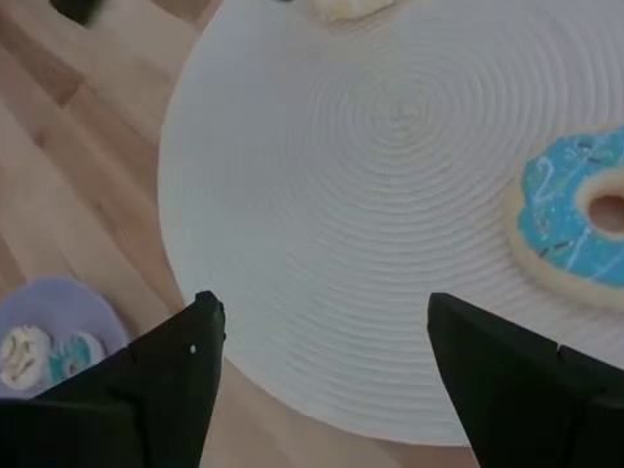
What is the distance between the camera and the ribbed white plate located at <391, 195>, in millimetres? Approx. 246 millimetres
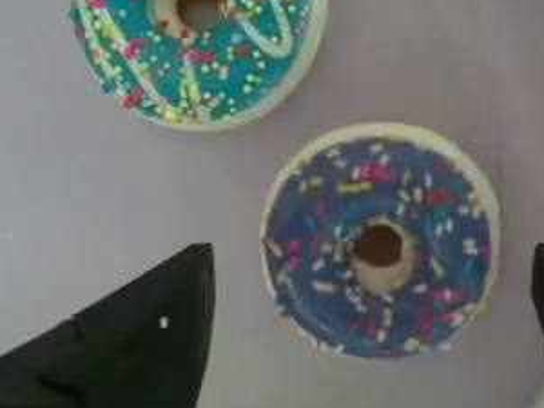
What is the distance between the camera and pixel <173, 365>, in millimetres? Approx. 88 millimetres
